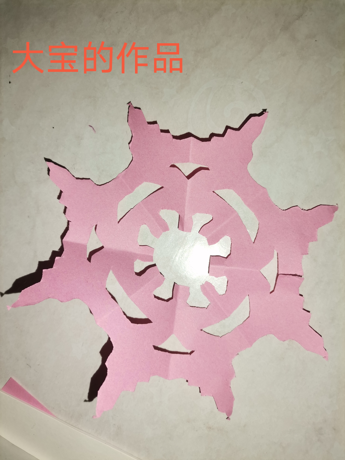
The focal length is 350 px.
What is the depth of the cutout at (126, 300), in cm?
23.0
